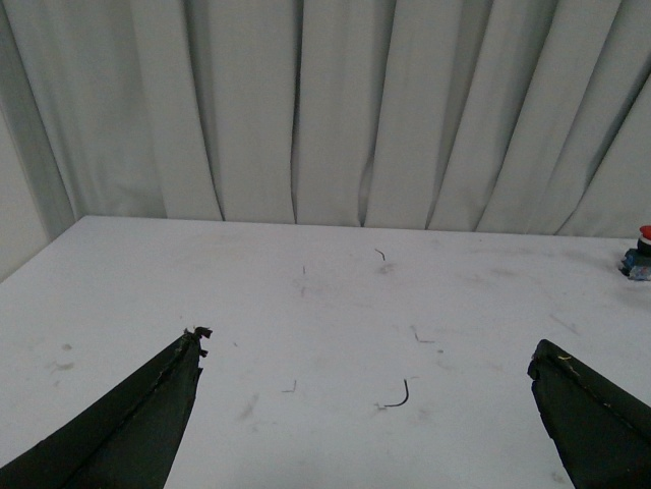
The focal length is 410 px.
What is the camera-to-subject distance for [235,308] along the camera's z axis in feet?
1.637

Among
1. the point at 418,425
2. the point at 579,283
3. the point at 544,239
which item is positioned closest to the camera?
the point at 418,425

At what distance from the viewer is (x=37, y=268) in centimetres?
55.7

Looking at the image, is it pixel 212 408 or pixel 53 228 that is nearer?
pixel 212 408

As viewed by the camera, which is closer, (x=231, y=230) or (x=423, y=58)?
(x=423, y=58)

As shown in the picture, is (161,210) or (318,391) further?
(161,210)

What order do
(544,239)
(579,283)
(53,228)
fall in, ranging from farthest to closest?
(544,239), (53,228), (579,283)

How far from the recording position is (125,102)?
57.1 centimetres

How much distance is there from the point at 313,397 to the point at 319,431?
0.037 m

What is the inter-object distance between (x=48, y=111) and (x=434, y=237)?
2.009ft

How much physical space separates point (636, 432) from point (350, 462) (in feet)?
0.987

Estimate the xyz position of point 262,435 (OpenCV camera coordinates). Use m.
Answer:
(-0.055, 0.161, 0.350)

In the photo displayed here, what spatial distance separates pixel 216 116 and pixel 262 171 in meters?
0.104

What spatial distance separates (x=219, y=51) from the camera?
0.521m

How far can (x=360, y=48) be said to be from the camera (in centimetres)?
51.8

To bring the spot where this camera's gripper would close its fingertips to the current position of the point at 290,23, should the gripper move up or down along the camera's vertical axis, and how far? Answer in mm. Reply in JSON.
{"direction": "up", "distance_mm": 303}

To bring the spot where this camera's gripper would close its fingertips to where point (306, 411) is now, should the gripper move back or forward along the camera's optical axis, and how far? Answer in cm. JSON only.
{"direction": "forward", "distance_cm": 27.2}

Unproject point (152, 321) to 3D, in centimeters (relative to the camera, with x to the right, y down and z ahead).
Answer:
(-20.3, 8.3, 47.2)

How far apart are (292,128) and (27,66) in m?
0.361

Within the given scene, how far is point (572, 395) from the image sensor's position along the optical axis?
0.085 m

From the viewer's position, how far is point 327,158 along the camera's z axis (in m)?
0.610

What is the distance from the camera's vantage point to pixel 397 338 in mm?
464

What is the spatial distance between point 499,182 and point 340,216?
0.255m

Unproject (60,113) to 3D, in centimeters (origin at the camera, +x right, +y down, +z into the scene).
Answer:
(-38.1, -19.5, 57.6)

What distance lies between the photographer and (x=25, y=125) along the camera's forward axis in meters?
0.557

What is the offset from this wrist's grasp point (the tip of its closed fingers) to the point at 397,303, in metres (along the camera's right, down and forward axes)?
(0.082, 0.047, 0.419)

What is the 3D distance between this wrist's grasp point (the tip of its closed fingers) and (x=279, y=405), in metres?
0.306
